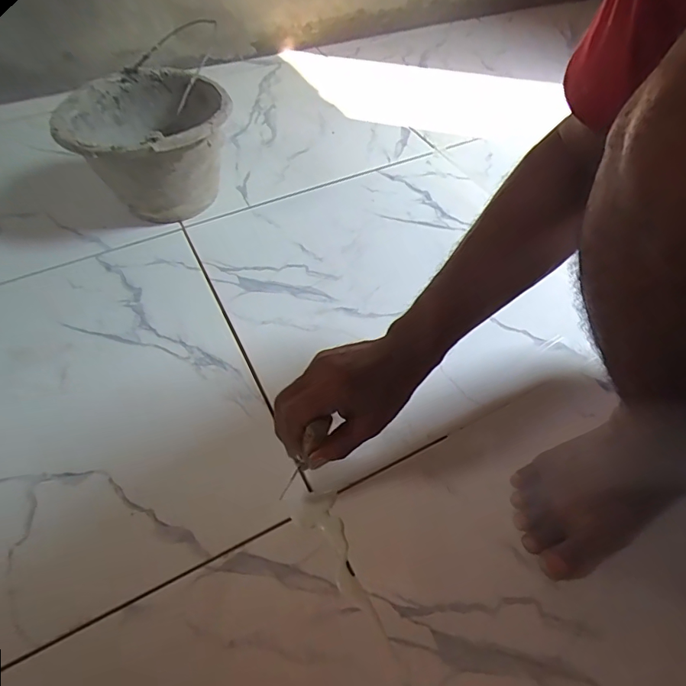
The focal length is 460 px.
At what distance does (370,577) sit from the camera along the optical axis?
43.8cm

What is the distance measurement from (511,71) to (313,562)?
1211 mm

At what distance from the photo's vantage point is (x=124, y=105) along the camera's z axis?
2.304 ft

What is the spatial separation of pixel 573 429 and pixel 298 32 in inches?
43.79

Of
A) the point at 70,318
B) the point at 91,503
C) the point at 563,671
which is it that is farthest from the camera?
the point at 70,318

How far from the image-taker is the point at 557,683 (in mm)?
388

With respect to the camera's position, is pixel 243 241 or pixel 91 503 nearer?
pixel 91 503

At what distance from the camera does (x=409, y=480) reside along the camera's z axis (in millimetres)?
497

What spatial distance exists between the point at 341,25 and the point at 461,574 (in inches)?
50.10

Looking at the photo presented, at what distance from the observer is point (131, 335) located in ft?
1.98

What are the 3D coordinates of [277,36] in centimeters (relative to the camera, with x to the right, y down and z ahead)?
(-15.9, -74.8, 111.9)

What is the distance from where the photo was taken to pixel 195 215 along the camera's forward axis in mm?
748

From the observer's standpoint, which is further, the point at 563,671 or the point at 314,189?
the point at 314,189

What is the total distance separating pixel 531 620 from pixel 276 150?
0.83m

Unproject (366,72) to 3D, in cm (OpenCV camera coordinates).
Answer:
(5.6, -65.6, 111.2)

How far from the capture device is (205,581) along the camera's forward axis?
0.43 meters

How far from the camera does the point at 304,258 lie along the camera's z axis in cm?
70.0

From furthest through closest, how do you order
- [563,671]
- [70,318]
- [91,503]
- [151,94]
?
[151,94] > [70,318] > [91,503] > [563,671]

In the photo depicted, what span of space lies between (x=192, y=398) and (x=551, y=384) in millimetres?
444

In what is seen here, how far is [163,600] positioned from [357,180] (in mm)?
697

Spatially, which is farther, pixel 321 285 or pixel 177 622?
pixel 321 285

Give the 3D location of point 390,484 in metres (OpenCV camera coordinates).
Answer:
(0.051, 0.152, 0.493)

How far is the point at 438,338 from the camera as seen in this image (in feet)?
1.32
